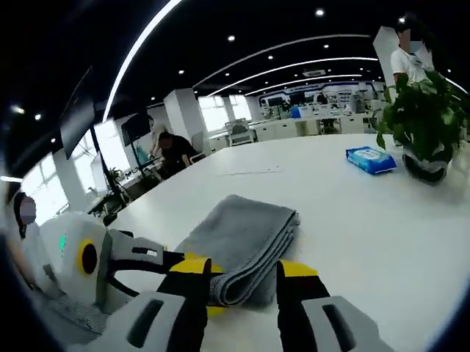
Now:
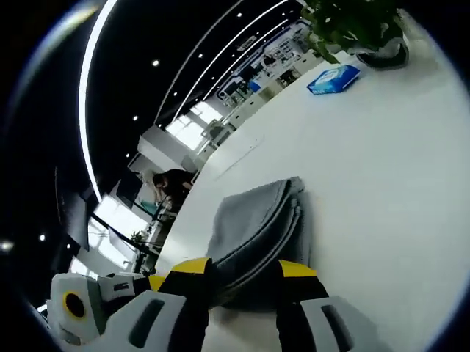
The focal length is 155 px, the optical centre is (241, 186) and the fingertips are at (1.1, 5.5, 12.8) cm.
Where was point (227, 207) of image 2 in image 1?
[232, 203]
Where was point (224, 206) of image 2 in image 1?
[229, 201]
